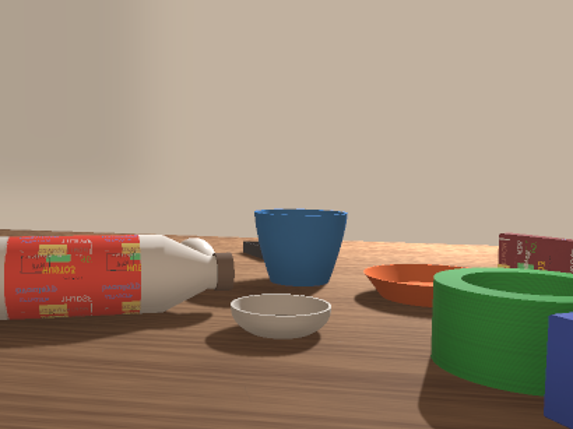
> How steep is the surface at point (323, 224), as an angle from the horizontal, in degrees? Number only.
82
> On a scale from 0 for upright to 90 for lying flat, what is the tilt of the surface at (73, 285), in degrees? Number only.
4
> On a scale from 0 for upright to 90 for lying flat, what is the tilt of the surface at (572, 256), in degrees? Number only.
0
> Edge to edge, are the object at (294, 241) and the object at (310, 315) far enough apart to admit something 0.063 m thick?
Yep
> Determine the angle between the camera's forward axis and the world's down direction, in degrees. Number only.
86
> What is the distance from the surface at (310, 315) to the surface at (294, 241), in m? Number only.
0.180
